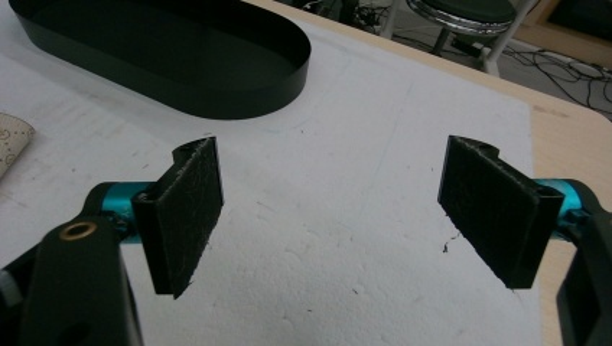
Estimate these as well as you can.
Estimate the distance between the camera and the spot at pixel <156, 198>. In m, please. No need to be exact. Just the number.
0.07
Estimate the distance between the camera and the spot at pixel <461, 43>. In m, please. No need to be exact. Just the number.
1.82
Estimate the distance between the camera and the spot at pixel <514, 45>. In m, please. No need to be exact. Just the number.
2.05
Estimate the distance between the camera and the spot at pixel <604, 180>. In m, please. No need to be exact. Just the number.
0.27
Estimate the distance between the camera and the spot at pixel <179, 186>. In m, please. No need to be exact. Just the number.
0.08
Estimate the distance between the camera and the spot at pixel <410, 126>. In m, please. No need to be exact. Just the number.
0.29
